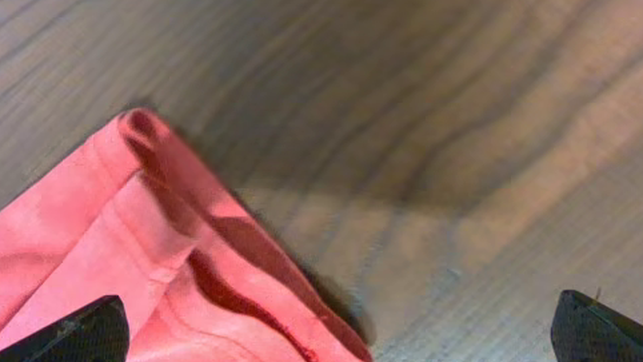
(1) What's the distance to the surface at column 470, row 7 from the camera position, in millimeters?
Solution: 167 mm
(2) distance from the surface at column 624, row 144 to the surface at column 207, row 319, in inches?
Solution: 6.5 in
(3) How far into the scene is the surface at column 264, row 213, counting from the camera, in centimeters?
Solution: 17.7 cm
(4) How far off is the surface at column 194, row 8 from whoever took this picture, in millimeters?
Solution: 189 mm
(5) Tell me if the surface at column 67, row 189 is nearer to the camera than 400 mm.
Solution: yes
